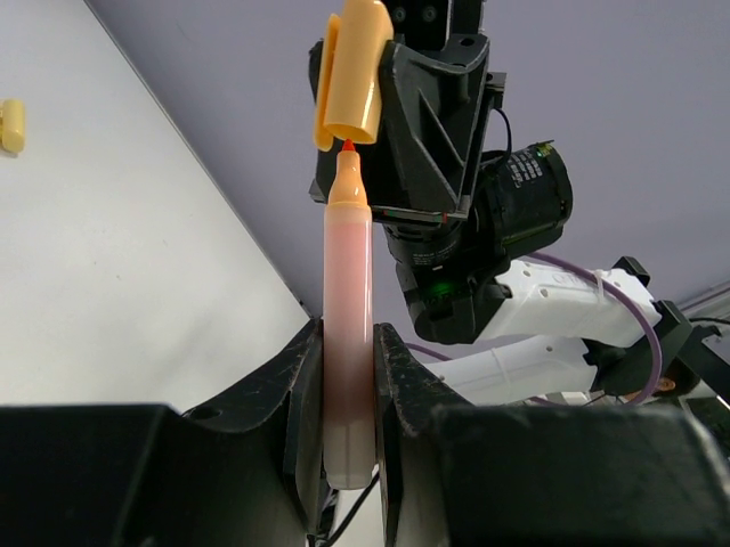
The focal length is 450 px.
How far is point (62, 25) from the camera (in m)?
0.502
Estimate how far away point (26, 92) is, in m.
0.403
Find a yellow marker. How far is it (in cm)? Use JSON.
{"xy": [348, 111], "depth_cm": 13.0}
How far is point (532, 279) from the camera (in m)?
0.371
